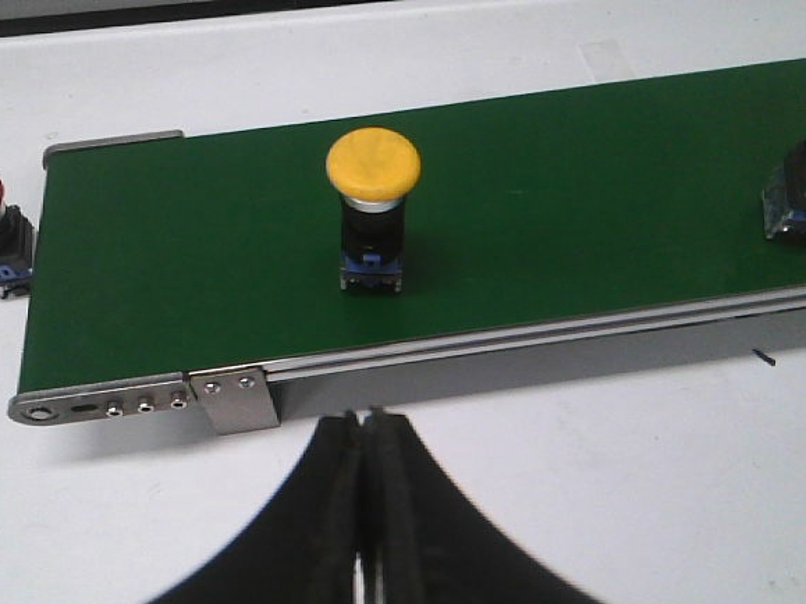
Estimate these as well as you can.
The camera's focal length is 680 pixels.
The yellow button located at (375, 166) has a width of 0.037 meters.
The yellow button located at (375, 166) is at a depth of 0.269 meters.
